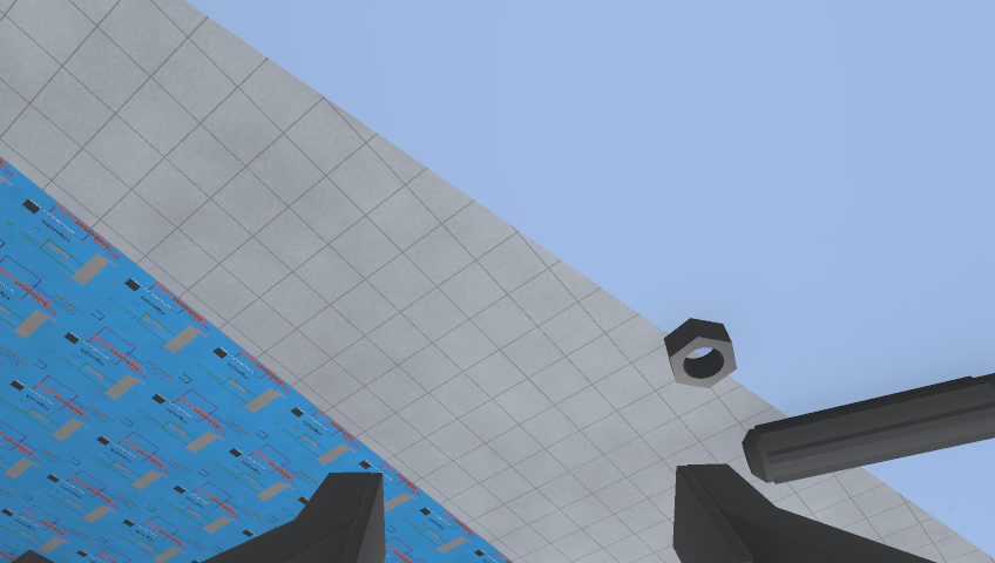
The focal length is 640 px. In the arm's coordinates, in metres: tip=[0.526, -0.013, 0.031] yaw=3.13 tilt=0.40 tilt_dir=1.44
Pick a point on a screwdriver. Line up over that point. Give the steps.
Screwdriver: pixel (873, 431)
Going straight down, the gripper lands at: (524, 318)
Error right in the picture ~ 0.095 m
Error up in the picture ~ -0.025 m
Picture right, in the arm's axes = (cos(yaw), sin(yaw)) = (cos(3.13), sin(3.13)) = (-1.000, 0.012)
Picture up, in the arm's axes = (-sin(yaw), cos(yaw)) = (-0.012, -1.000)
Move = error right * picture right + error up * picture up = 0.095 * (-1.000, 0.012) + (-0.025) * (-0.012, -1.000) = (-0.095, 0.026) m
Goal = tip + move = (0.526, -0.013) + (-0.095, 0.026) = (0.431, 0.013) m
Length of the move = sqrt((-0.095)**2 + 0.026**2) = 0.098 m
Already lined up (within 0.02 m)? 0.098 >= 0.02, so no
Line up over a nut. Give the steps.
Nut: pixel (703, 365)
Going straight down, the gripper lands at: (524, 318)
Error right in the picture ~ 0.049 m
Error up in the picture ~ -0.011 m
Picture right, in the arm's axes = (cos(yaw), sin(yaw)) = (cos(3.13), sin(3.13)) = (-1.000, 0.012)
Picture up, in the arm's axes = (-sin(yaw), cos(yaw)) = (-0.012, -1.000)
Move = error right * picture right + error up * picture up = 0.049 * (-1.000, 0.012) + (-0.011) * (-0.012, -1.000) = (-0.049, 0.012) m
Goal = tip + move = (0.526, -0.013) + (-0.049, 0.012) = (0.477, -0.001) m
Length of the move = sqrt((-0.049)**2 + 0.012**2) = 0.050 m
Already lined up (within 0.02 m)? 0.050 >= 0.02, so no
